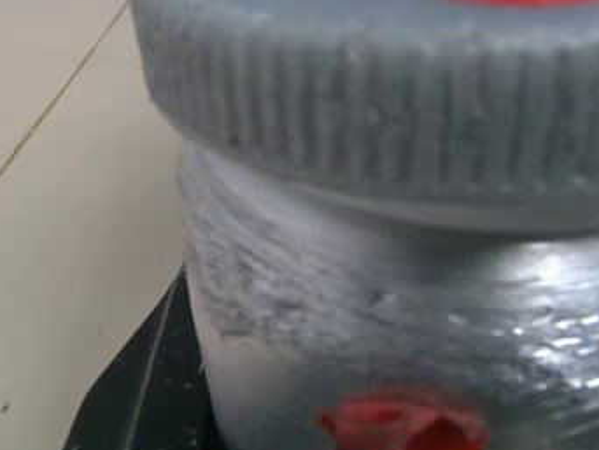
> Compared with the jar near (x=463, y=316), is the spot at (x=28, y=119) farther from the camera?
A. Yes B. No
A.
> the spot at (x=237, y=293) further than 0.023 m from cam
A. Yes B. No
A.
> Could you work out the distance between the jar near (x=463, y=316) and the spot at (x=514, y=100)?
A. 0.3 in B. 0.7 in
B.
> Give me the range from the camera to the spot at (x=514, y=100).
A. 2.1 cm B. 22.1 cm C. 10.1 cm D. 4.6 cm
D.
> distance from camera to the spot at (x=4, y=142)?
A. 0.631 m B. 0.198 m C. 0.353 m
C.
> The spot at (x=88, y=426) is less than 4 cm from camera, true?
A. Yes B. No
B.
